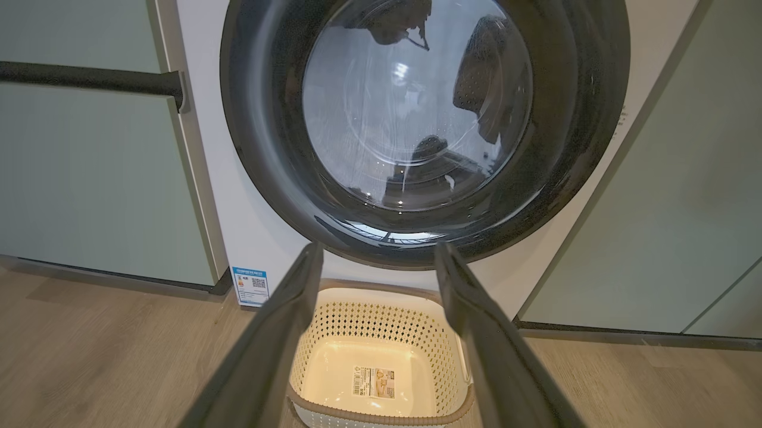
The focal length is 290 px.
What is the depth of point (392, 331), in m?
0.61
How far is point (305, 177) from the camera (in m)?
0.43
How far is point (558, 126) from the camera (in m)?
0.36
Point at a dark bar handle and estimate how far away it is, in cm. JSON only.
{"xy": [89, 81], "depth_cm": 37.7}
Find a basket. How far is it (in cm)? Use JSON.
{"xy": [369, 321], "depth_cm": 60.6}
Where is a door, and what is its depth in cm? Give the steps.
Pixel: (416, 119)
Edge pixels: (231, 134), (611, 134)
Apparent size = 611 - 231 = 380 px
True size: about 47.4 cm
Depth = focal length * true size / apparent size = 290 * 47.4 / 380 = 36.2 cm
